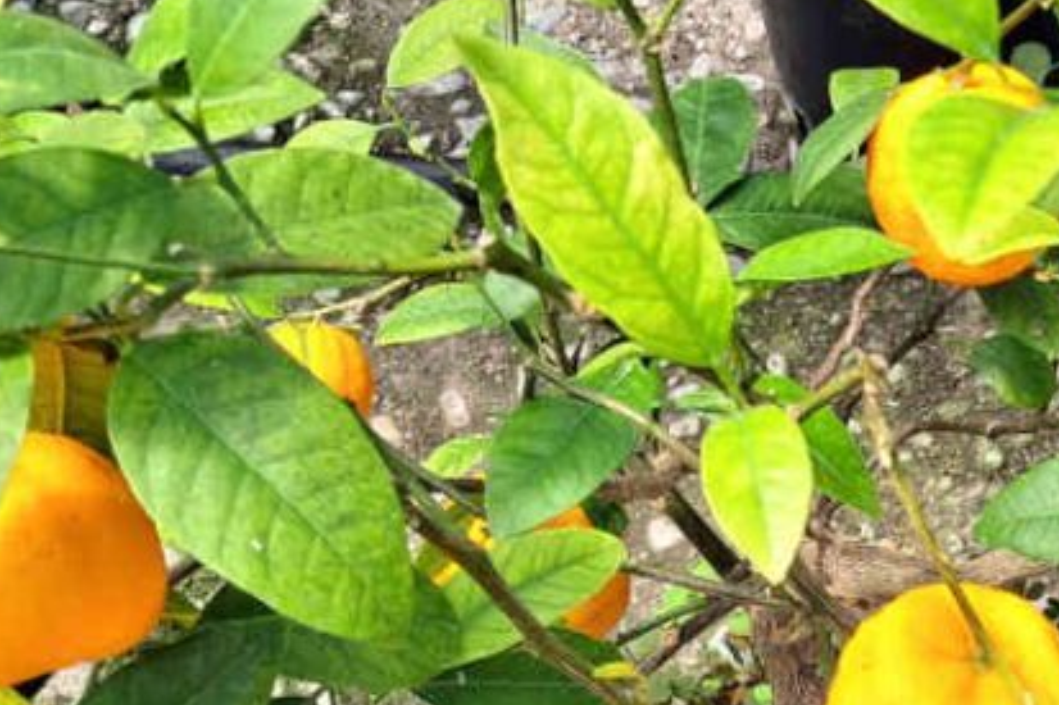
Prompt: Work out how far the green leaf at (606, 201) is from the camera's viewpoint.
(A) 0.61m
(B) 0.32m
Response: (A)

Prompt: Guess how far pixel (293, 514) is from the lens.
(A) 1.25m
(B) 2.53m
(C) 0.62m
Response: (C)

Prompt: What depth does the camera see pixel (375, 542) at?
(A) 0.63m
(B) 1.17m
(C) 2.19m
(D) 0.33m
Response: (A)

